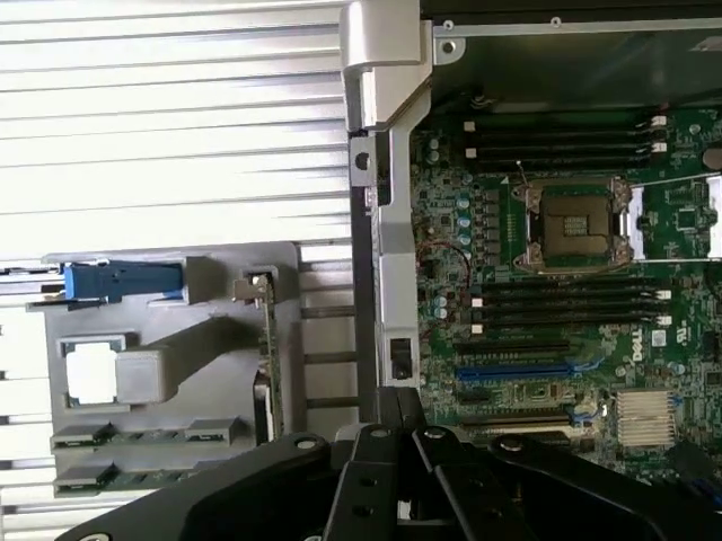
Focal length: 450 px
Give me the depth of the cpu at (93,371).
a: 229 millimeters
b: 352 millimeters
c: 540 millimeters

b

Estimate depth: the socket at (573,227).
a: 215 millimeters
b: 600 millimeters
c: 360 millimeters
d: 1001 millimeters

c

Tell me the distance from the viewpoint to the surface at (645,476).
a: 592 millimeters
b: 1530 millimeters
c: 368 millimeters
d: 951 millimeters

c

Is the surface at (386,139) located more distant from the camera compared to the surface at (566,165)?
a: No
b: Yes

a

